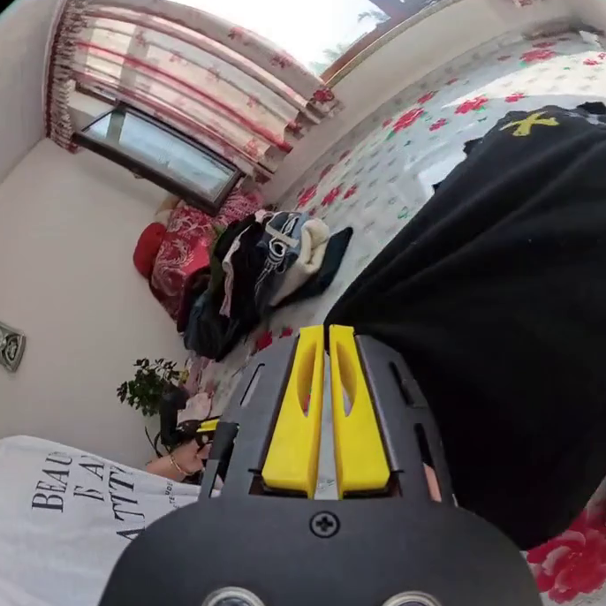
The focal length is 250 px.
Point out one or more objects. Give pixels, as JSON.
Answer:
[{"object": "black hoodie", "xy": [562, 271]}]

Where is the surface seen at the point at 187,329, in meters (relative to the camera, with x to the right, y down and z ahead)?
(-0.632, 0.136, 1.266)

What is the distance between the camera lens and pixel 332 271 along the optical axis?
0.847 meters

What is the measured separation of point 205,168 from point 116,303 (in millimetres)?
1474

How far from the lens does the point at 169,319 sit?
208.1cm

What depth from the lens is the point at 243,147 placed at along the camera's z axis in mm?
1823

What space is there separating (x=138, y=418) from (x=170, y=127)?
102.51 inches

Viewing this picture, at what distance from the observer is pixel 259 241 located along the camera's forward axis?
82.9cm

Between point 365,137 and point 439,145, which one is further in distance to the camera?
point 365,137

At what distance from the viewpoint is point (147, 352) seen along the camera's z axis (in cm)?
188.2

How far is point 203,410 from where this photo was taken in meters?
1.144

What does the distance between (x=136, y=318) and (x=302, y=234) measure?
1.821 meters

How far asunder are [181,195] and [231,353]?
4.906ft

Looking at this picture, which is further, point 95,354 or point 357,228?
point 95,354

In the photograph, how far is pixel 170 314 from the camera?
2.094m

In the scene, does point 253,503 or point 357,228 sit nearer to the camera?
point 253,503

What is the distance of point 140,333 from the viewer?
1893 mm

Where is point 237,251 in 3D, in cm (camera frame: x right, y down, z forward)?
(-22.4, -17.8, 82.3)
